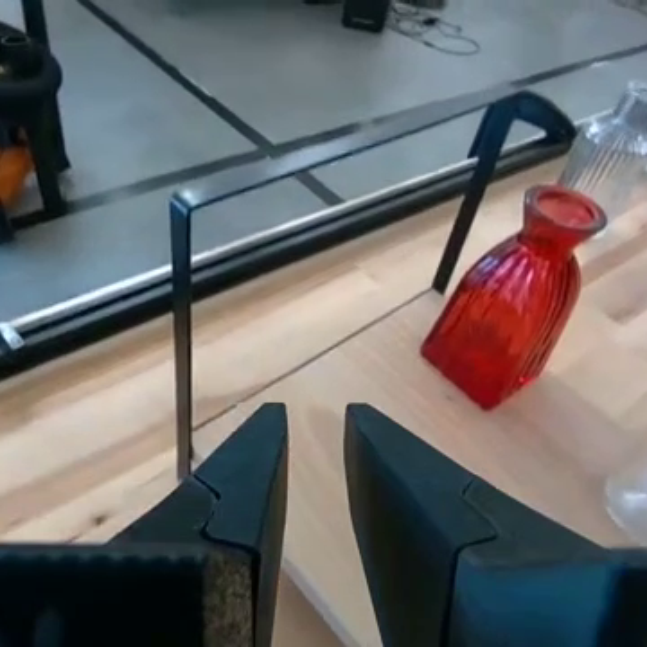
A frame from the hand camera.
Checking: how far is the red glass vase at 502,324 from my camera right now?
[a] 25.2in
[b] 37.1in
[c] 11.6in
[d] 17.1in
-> c
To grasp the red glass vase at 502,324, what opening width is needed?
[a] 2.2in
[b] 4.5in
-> a
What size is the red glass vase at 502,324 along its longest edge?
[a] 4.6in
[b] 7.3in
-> a
